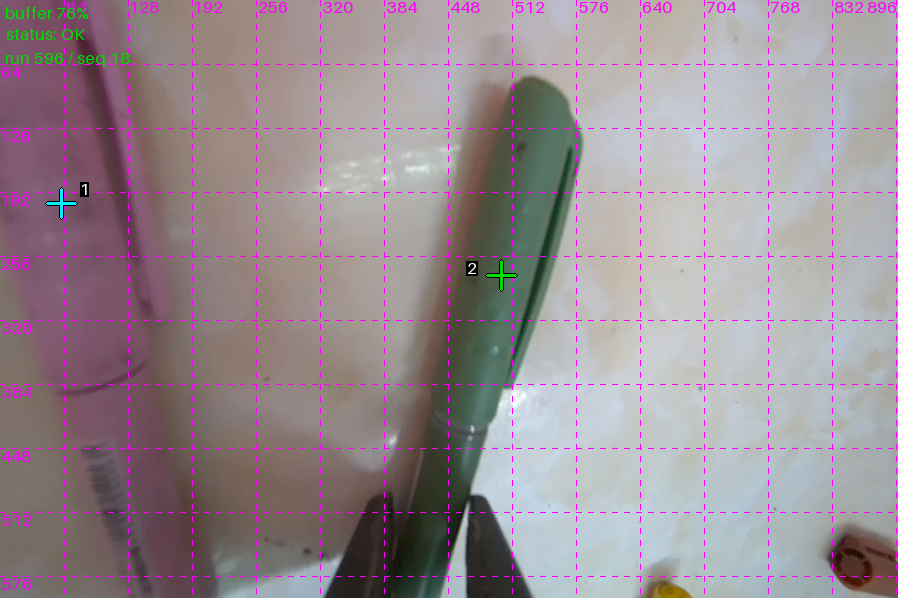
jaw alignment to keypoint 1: left by 5 centimeters, up by 7 centimeters
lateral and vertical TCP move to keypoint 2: right by 1 centimeter, up by 5 centimeters
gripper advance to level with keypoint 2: 1 centimeter
